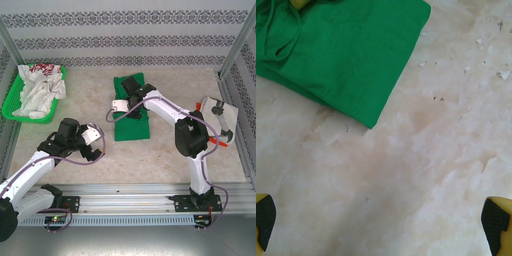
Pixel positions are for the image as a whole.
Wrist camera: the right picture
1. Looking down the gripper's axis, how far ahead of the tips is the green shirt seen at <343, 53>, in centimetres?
Around 18.3 centimetres forward.
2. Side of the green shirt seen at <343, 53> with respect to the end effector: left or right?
Pretty sure it's left.
